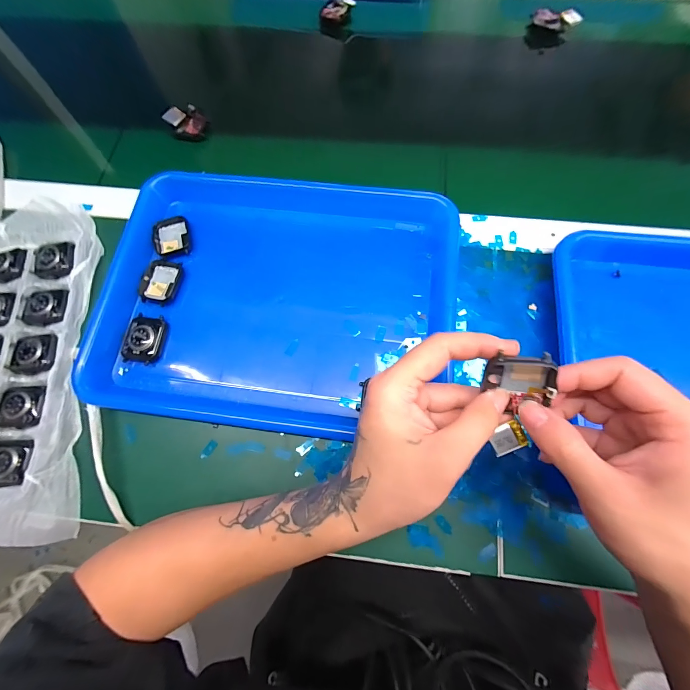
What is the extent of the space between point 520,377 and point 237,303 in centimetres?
26.0

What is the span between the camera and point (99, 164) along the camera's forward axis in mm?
830

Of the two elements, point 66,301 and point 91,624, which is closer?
point 91,624

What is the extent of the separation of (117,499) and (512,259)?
1.429 feet

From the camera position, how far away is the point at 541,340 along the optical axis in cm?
30.4

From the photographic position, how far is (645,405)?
0.531ft

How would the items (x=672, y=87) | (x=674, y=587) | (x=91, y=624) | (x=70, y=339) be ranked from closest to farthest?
(x=674, y=587), (x=91, y=624), (x=70, y=339), (x=672, y=87)

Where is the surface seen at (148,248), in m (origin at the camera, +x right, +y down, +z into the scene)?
(-0.204, -0.100, 0.326)

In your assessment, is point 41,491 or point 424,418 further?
point 41,491

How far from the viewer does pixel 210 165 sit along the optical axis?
1.676 metres

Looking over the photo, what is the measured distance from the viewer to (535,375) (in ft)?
0.604

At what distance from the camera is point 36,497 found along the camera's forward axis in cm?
26.6

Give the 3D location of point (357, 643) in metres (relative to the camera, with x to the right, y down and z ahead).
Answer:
(0.012, 0.300, 0.316)

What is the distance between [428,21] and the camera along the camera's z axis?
1.691ft

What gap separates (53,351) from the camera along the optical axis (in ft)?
0.989

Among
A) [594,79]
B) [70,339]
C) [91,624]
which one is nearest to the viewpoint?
[91,624]

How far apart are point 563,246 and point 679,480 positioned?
22.3cm

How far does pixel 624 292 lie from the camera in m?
0.308

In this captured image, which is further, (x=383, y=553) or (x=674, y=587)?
(x=383, y=553)

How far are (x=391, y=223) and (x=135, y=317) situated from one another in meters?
0.283

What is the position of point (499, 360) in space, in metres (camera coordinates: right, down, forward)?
(0.086, 0.008, 0.176)

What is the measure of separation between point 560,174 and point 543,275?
4.779 ft

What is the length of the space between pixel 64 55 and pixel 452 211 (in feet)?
3.692
